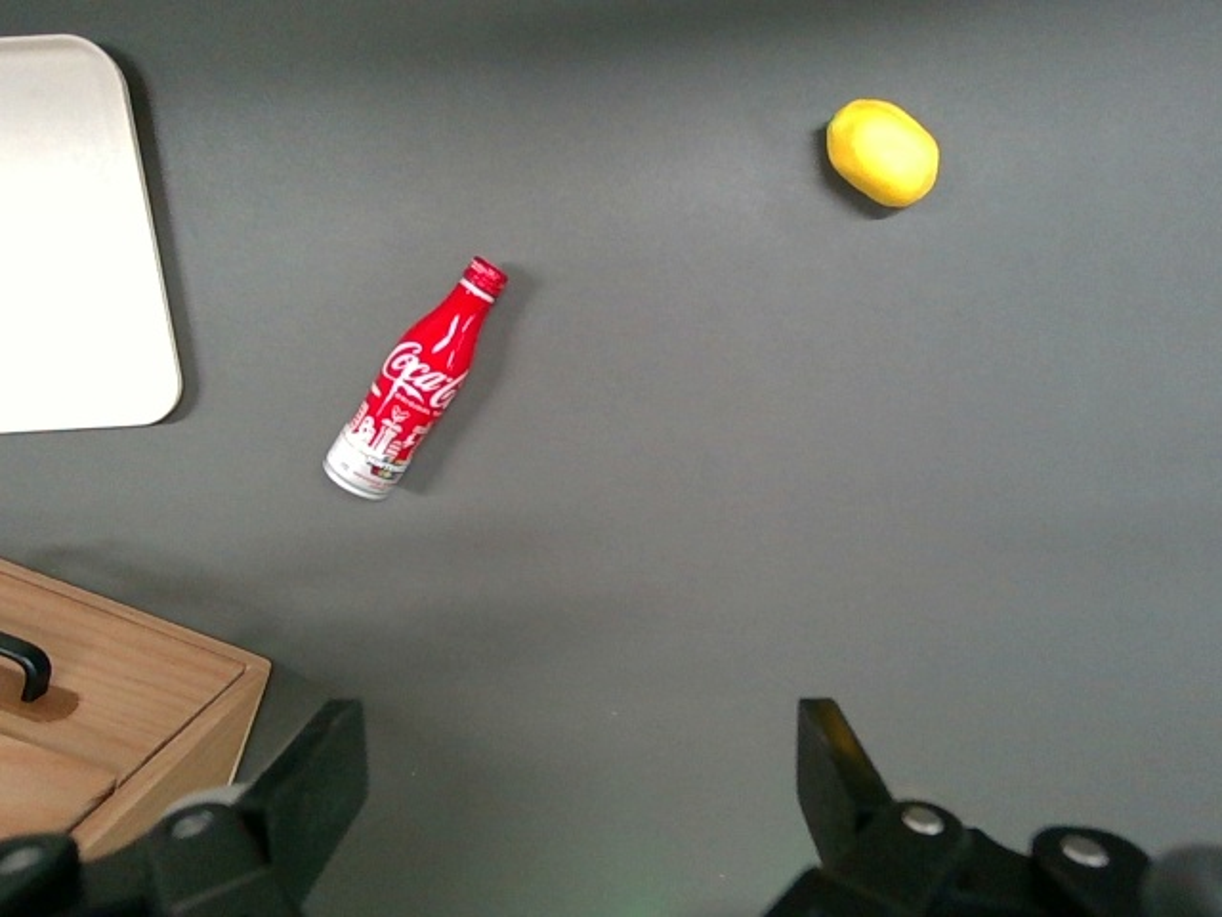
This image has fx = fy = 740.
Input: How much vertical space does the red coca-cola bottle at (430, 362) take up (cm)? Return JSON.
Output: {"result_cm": 4.8}
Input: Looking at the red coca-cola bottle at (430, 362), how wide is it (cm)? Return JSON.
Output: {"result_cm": 5.2}
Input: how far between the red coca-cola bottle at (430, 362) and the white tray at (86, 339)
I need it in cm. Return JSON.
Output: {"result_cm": 27.3}
